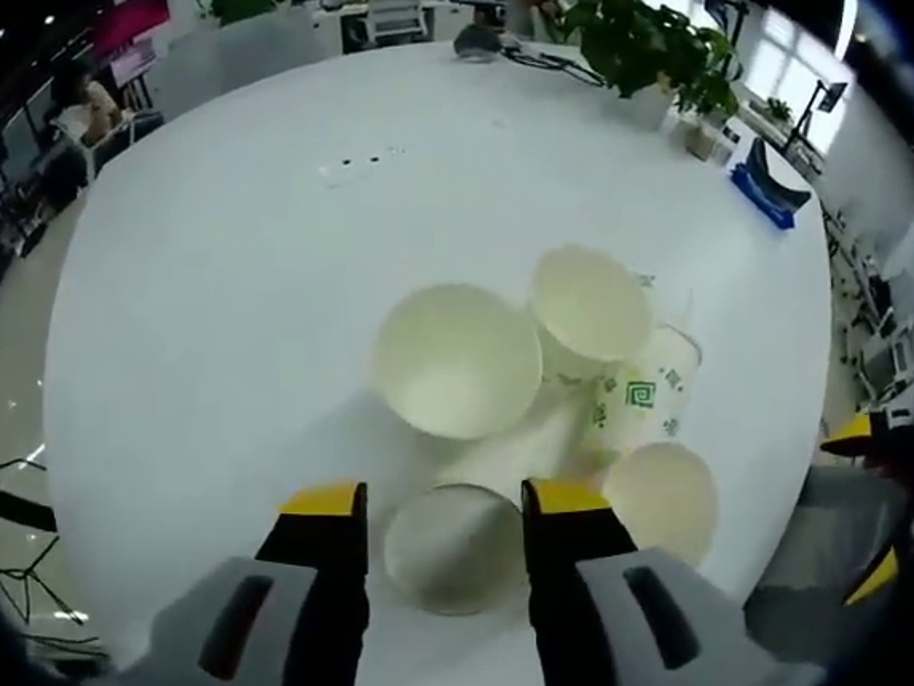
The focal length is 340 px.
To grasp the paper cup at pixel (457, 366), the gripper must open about 7 cm.
